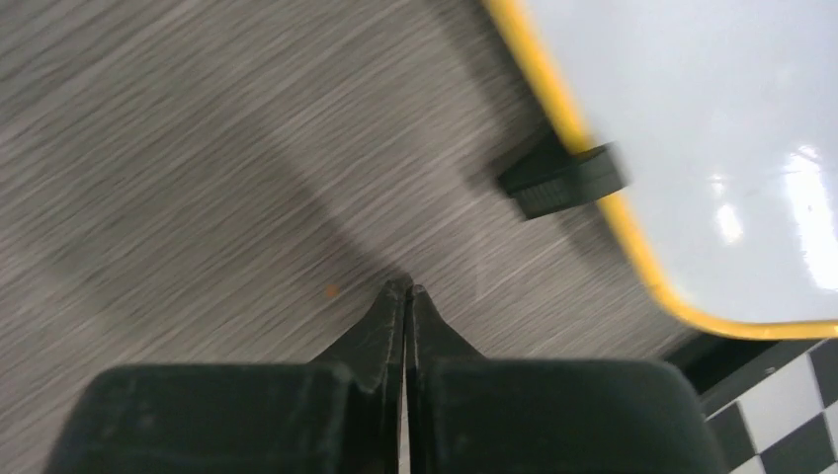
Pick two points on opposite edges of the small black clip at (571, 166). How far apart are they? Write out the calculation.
Actual size: about 3.6 cm
Edges: (503, 190), (612, 153)
Size in pixels = sqrt((612 - 503)^2 + (190 - 153)^2) = 115 px
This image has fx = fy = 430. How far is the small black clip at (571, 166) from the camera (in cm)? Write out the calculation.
Distance from the camera = focal length * actual size / size in pixels = 430 * 3.6 / 115 = 13.5 cm
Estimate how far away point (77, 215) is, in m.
0.122
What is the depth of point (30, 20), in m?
0.108
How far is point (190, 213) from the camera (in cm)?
12.8
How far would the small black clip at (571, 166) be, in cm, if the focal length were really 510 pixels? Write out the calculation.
Distance from the camera = focal length * actual size / size in pixels = 510 * 3.6 / 115 = 16.0 cm
